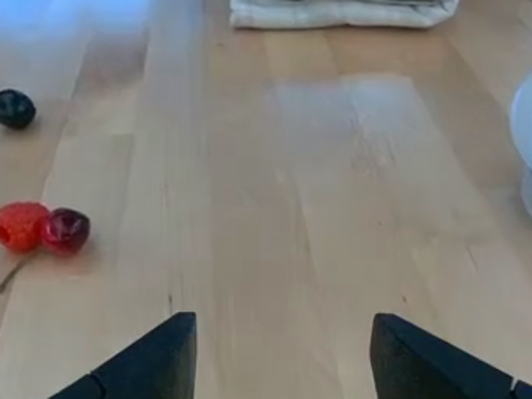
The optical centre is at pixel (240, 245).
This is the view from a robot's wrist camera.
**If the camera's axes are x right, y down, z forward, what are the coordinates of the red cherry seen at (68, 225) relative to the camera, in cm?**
(-8.0, -1.0, 23.8)

